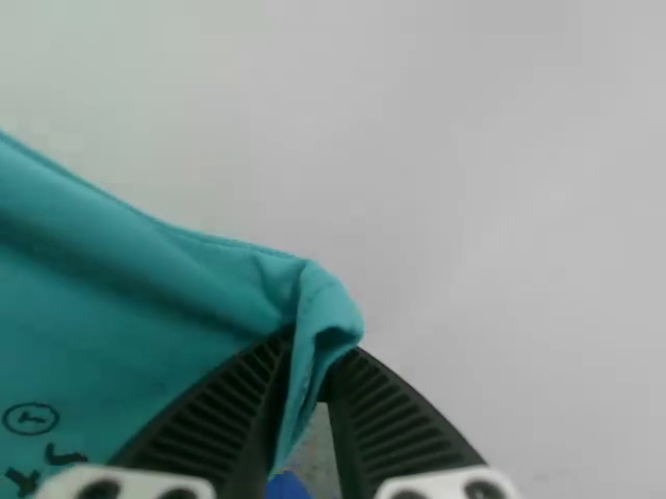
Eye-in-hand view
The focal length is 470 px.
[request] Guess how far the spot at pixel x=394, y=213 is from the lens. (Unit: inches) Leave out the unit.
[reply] 21.9
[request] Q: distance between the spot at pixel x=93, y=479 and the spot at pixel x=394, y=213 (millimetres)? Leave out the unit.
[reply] 502
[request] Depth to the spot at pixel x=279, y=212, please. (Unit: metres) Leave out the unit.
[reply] 0.549
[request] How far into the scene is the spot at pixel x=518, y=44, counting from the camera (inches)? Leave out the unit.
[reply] 19.1
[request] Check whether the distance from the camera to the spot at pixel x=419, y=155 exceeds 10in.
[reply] yes
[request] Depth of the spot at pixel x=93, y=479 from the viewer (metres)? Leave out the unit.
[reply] 0.070
